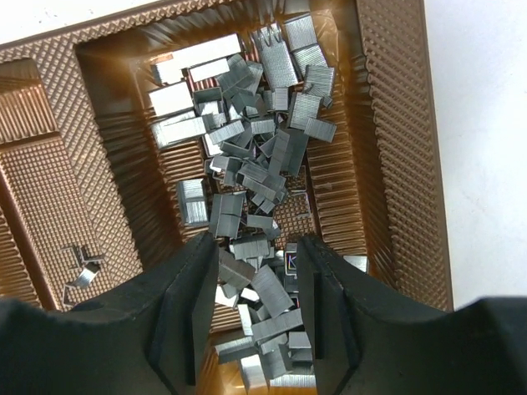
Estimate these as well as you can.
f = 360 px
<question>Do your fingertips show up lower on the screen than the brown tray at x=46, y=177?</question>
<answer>yes</answer>
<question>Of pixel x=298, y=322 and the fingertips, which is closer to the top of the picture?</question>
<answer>the fingertips</answer>
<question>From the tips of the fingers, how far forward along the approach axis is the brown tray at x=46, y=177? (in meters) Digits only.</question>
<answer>0.042</answer>
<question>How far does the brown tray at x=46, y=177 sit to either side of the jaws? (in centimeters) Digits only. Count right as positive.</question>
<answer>-10.7</answer>
